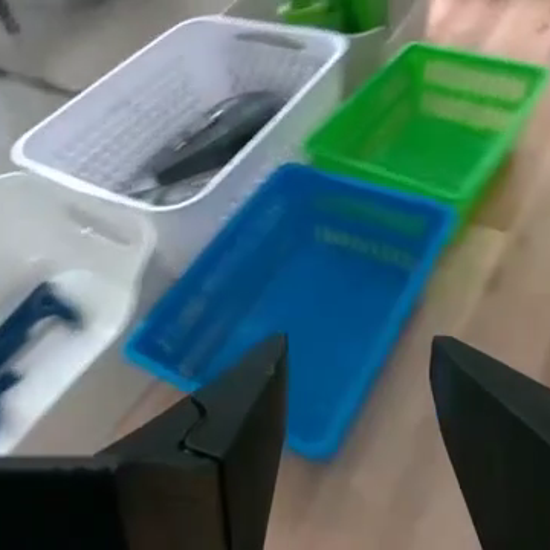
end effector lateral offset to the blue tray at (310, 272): 1.5 centimeters left
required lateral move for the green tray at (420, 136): right
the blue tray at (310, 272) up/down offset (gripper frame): 4.9 centimeters down
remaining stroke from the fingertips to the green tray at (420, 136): 31.3 centimeters
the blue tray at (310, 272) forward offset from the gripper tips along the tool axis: 20.4 centimeters
